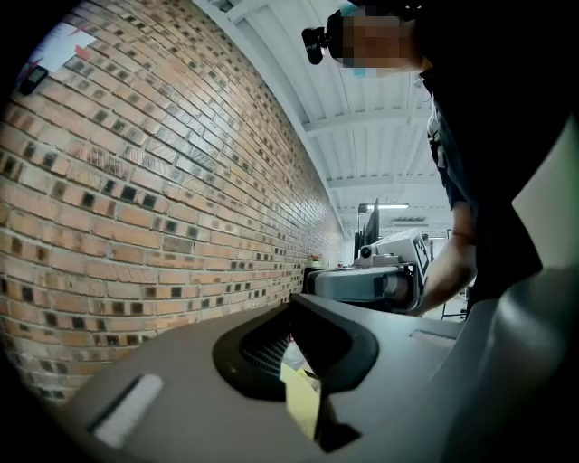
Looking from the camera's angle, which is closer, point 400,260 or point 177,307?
point 400,260

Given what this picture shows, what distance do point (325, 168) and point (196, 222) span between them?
8.837 ft

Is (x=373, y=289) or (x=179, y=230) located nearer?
(x=373, y=289)

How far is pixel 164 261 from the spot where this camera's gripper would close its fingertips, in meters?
0.530

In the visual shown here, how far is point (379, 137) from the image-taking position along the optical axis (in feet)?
5.522

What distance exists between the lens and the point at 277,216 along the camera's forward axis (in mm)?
1061

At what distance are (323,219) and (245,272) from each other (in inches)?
75.10

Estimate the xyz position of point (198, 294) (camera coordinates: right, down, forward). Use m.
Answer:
(-0.389, 0.281, 0.492)

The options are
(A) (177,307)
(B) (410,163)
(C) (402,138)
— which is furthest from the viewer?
(B) (410,163)

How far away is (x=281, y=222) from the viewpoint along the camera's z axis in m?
1.126

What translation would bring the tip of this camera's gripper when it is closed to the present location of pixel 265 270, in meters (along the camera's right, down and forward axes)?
(-0.174, 0.240, 0.818)

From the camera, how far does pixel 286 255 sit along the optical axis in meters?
1.199

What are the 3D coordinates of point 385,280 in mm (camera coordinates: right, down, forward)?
(105, 57, 126)

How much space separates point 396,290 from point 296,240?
4.162 feet

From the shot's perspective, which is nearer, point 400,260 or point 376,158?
point 400,260

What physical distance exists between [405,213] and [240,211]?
180.19 inches

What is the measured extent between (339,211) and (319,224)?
210.4 centimetres

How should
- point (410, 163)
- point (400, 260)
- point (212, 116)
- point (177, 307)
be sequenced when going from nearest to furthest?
point (400, 260) → point (177, 307) → point (212, 116) → point (410, 163)

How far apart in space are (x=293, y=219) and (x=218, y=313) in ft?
3.255

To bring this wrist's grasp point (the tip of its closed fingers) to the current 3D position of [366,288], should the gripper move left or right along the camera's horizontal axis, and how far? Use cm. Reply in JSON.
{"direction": "right", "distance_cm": 7.1}

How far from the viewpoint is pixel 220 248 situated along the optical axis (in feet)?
1.991

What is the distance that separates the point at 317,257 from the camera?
1784 mm

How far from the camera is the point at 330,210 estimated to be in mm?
3053

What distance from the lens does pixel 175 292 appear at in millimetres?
402

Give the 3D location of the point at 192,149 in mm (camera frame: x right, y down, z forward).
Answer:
(-403, -331, 450)

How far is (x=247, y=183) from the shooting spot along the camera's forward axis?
75.8cm

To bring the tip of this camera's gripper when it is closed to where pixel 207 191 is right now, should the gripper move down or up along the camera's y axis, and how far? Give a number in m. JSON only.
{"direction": "up", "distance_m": 0.221}
